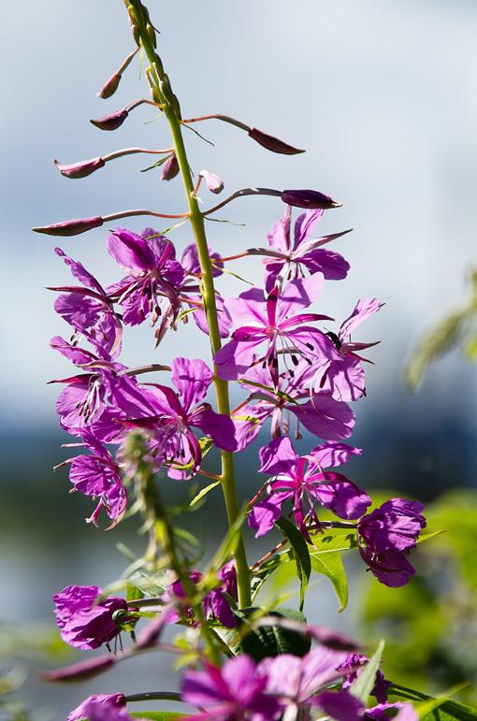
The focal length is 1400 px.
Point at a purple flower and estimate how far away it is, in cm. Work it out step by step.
Pixel: (302, 489)
Edges: (259, 470), (369, 503)
Size in pixels = sqrt((369 - 259)**2 + (503 - 470)**2) = 115 px
Actual size ~ 3.0 cm
Depth = focal length * actual size / size in pixels = 1400 * 3.0 / 115 = 36.5 cm
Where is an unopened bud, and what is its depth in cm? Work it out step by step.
Pixel: (80, 670)
Edges: (42, 677), (115, 661)
Size in pixels = sqrt((115 - 42)**2 + (677 - 661)**2) = 75 px
Actual size ~ 1.4 cm
Depth = focal length * actual size / size in pixels = 1400 * 1.4 / 75 = 26.1 cm
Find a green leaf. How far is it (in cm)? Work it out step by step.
Pixel: (297, 555)
Edges: (287, 518), (302, 609)
Size in pixels = sqrt((302 - 287)**2 + (609 - 518)**2) = 92 px
Actual size ~ 2.3 cm
Depth = focal length * actual size / size in pixels = 1400 * 2.3 / 92 = 35.0 cm
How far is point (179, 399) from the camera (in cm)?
35.1
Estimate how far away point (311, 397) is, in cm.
35.9
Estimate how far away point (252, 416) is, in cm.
36.3
